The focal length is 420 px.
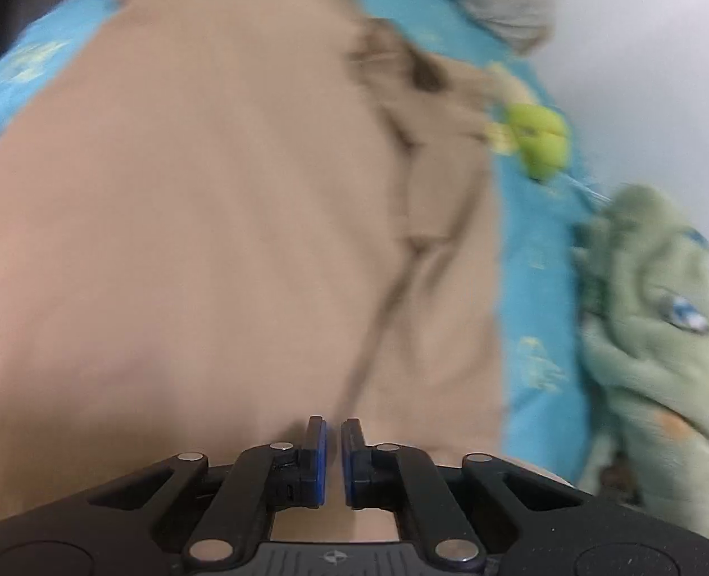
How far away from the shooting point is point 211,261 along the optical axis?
0.183 metres

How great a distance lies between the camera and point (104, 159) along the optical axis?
167 mm

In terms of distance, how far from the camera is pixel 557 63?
1.131 meters

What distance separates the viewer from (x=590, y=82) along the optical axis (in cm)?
112.7

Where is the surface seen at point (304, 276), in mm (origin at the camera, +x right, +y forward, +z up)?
(-26, 212, 6)

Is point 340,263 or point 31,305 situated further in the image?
point 340,263

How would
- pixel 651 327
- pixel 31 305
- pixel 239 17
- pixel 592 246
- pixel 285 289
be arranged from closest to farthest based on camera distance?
pixel 31 305 < pixel 285 289 < pixel 239 17 < pixel 651 327 < pixel 592 246

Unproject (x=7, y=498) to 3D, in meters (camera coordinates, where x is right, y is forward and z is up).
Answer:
(-0.121, 0.092, -0.070)

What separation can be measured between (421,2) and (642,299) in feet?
1.999

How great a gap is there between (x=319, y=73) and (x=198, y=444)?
0.279m

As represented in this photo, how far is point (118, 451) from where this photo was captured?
126 millimetres

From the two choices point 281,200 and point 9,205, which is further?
point 281,200

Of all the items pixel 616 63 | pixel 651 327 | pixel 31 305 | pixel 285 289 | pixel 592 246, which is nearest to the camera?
pixel 31 305

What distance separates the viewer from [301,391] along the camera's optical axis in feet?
0.598

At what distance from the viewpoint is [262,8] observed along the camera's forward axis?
291 millimetres

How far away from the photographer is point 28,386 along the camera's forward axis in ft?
0.372

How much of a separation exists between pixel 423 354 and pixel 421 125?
0.222 m

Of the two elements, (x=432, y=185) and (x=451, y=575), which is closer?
(x=451, y=575)

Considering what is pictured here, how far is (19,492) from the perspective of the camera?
0.096 metres

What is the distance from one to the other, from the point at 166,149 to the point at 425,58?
0.882 ft

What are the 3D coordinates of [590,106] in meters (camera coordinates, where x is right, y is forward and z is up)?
(0.772, 1.111, 0.610)

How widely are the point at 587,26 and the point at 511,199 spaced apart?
1082 millimetres

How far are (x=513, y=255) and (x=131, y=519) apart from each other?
0.391m
